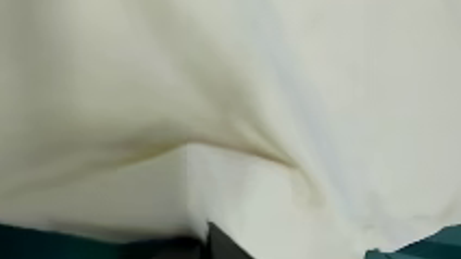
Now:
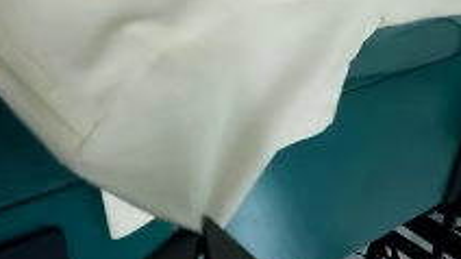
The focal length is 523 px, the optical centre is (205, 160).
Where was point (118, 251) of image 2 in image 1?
out of view
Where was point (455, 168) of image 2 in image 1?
out of view
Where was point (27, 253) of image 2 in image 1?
out of view
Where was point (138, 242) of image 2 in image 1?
out of view
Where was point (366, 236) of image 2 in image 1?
out of view
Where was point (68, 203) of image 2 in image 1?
out of view
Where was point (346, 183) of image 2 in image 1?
out of view
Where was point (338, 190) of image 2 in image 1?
out of view
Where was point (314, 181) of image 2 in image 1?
out of view
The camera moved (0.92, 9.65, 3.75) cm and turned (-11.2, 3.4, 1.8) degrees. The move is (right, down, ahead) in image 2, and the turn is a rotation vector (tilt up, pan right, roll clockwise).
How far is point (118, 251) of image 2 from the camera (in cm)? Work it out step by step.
In image 1: out of view, so can't triangulate
Estimated depth ≈ 32.1 cm
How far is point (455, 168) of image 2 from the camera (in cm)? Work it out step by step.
In image 1: out of view, so can't triangulate
Estimated depth ≈ 55.2 cm
